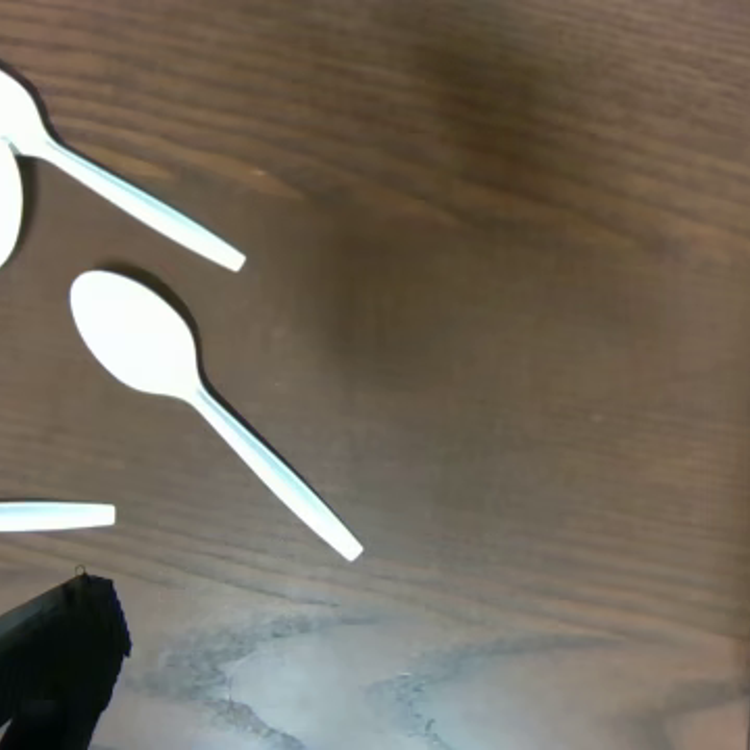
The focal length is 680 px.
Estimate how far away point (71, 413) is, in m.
0.295
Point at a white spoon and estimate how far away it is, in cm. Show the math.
Position in the image: (130, 326)
Edges: (78, 278), (355, 555)
Size in the image = √((355 - 78)² + (555 - 278)²) = 392 px
True size ≈ 17.3 cm
Distance from the camera = focal length × true size / size in the image = 680 × 17.3 / 392 = 30.0 cm
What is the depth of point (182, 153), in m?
0.312
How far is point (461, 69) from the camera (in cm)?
32.7
